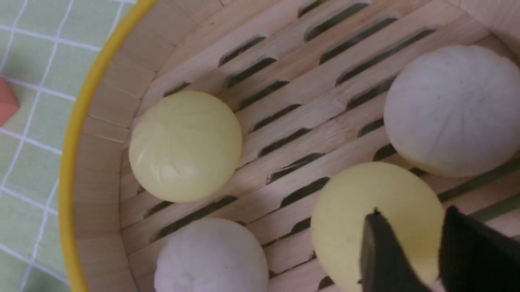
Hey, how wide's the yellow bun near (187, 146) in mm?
54

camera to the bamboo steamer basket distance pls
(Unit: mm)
187

